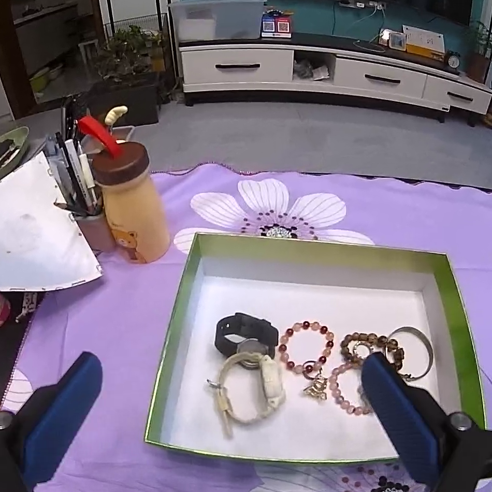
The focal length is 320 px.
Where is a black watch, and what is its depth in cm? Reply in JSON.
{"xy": [245, 334], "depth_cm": 25.6}
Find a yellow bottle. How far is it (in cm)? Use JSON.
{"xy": [133, 208], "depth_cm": 33.3}
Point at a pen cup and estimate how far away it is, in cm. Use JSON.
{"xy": [86, 223], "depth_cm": 36.0}
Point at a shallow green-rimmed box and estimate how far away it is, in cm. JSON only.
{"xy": [313, 246], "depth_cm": 31.1}
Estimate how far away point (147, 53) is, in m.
1.522
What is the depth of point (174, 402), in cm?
27.0
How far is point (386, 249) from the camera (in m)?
0.299
